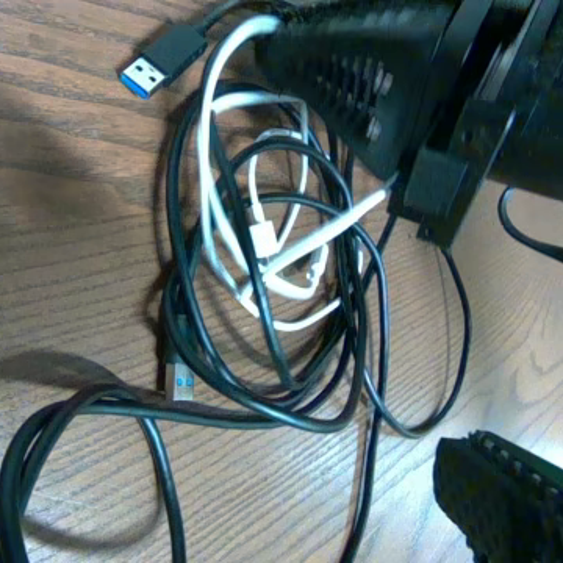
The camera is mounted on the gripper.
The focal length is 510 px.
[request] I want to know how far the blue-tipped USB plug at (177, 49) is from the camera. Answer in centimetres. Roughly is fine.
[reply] Estimated at 19 cm.
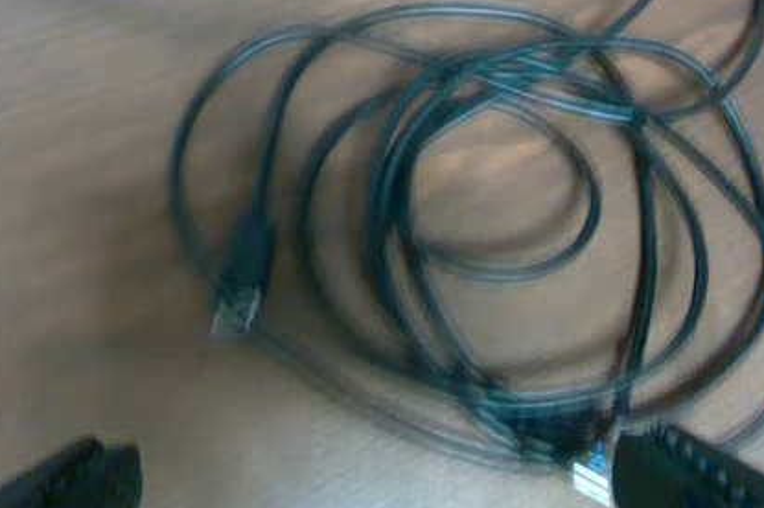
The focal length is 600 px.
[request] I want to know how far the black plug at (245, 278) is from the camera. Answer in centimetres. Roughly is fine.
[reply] Estimated at 20 cm.
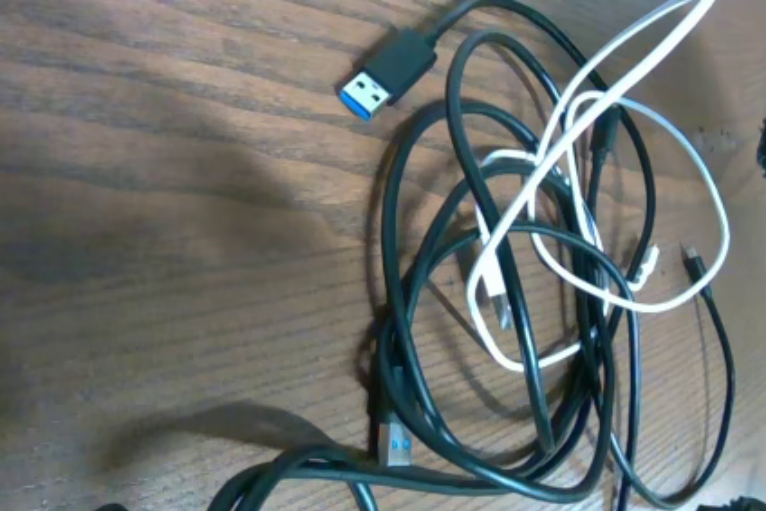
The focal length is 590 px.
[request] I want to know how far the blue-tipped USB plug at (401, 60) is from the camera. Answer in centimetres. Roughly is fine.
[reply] Estimated at 19 cm.
